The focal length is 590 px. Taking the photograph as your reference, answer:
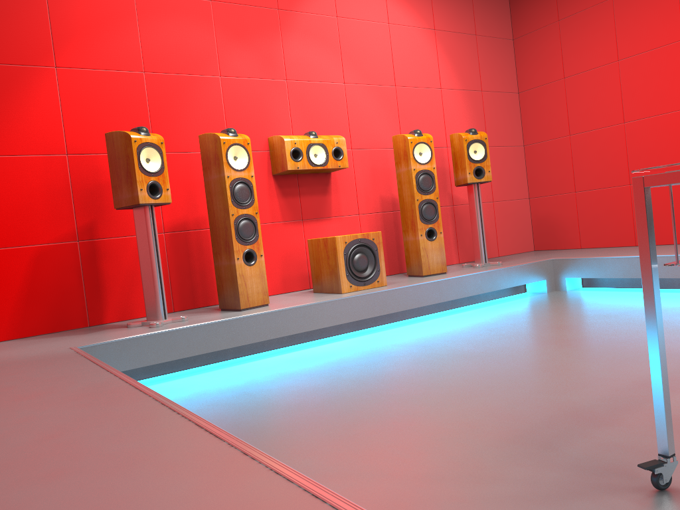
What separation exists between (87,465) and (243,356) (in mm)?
2218

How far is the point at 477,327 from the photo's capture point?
3378 millimetres

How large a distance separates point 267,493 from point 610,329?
2.52 meters

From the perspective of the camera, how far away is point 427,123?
4916 mm

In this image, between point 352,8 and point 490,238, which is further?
point 490,238

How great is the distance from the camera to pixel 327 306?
3.38m

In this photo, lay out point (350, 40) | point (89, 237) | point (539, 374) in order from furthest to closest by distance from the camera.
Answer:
point (350, 40) > point (89, 237) > point (539, 374)

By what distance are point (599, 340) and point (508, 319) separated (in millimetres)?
822

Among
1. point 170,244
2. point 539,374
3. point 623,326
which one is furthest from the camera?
point 170,244

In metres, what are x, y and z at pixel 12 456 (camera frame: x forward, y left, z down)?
(1.20, 0.67, 0.41)

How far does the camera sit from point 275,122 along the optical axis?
13.5 ft

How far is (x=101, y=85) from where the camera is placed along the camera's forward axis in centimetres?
350

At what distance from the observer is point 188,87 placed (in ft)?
12.4

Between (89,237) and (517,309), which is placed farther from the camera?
(517,309)

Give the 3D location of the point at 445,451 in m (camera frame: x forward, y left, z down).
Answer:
(1.62, -0.29, 0.54)

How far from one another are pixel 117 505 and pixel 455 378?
166 cm

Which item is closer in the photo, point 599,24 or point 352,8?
point 352,8

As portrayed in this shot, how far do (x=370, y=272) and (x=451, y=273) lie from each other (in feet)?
2.52

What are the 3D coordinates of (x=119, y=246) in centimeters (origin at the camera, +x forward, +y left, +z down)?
(353, 132, -5)

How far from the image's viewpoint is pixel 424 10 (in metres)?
4.94

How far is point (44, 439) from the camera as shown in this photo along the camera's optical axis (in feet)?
4.24

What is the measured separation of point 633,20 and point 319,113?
258 cm

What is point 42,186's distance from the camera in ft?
10.8
